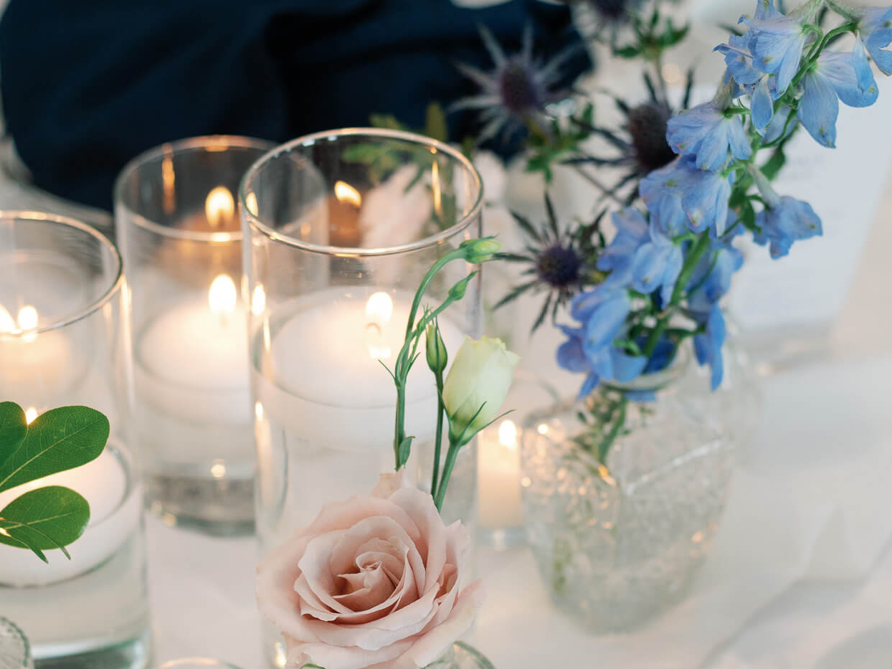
<question>If you measured straight from the glass cylinder candle holder near (350, 319) to the glass votive holder near (189, 328) with a ruler, what would you get, in cm? Reply in plain English.</question>
<answer>Straight-line distance, the glass cylinder candle holder near (350, 319) to the glass votive holder near (189, 328): 15.6 cm.</answer>
<question>Estimate how far from the lens the glass cylinder candle holder near (350, 319) is. [cm] Reply in plain English.</question>
<answer>From the lens, the glass cylinder candle holder near (350, 319) is about 82.9 cm away.</answer>
<question>Which is closer: the navy blue napkin near (241, 52), the spot at pixel (303, 424)? Reply in plain English.</question>
<answer>Of the navy blue napkin near (241, 52) and the spot at pixel (303, 424), nearest the camera position is the spot at pixel (303, 424).</answer>
<question>Distance of the glass votive holder near (189, 328) from the lens, in cm? Reply in plain English.</question>
<answer>The glass votive holder near (189, 328) appears at a camera distance of 97.0 cm.</answer>
